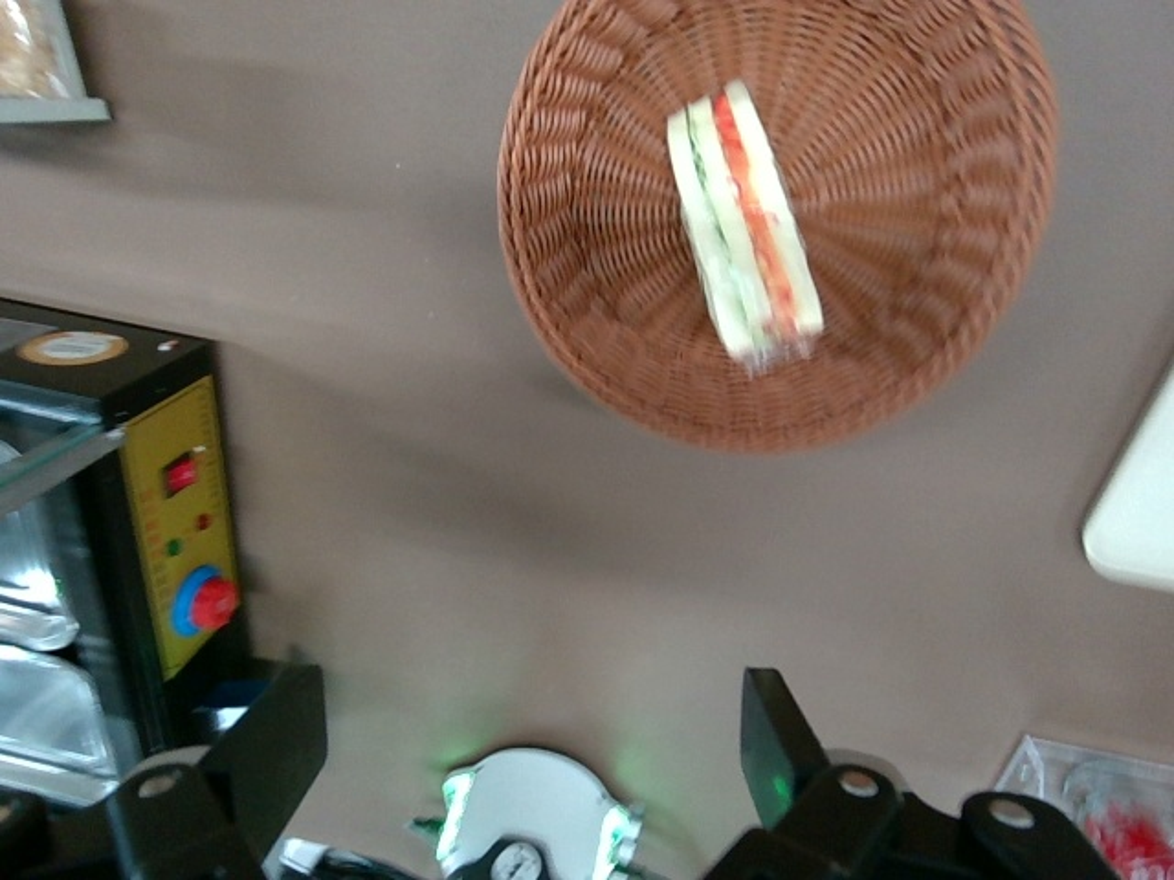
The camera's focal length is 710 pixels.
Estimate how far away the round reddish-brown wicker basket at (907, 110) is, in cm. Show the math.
Actual size ≈ 29.1 cm
Edge pixels: (501, 225), (1042, 225)
Apparent size = 1042 - 501 = 541 px
Depth = focal length × actual size / apparent size = 710 × 29.1 / 541 = 38.2 cm
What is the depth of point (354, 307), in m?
0.51
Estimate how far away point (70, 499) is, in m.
0.46
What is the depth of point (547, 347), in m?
0.44
